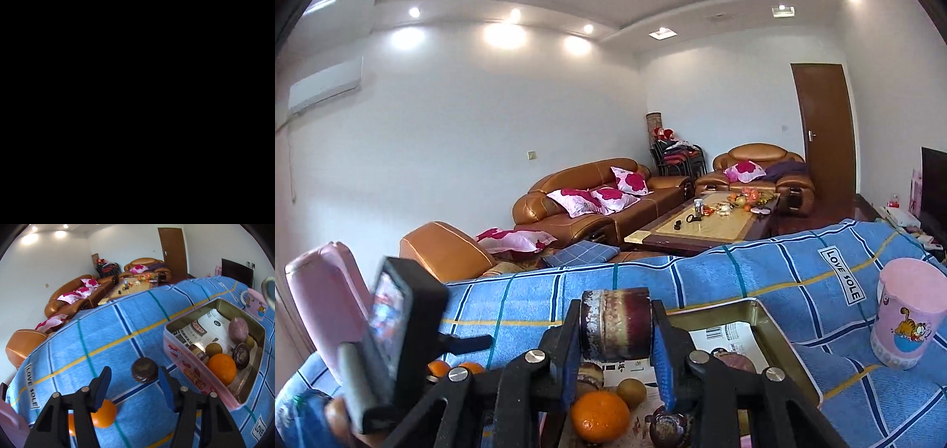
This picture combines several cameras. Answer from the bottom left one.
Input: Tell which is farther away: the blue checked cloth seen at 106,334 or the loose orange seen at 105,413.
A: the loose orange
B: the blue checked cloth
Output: B
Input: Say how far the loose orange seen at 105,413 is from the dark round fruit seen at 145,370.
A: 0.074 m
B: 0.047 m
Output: A
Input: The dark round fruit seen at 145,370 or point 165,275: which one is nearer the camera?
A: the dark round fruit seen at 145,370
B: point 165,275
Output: A
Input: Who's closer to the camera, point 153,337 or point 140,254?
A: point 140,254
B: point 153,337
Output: B
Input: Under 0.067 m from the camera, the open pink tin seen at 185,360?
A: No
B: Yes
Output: A
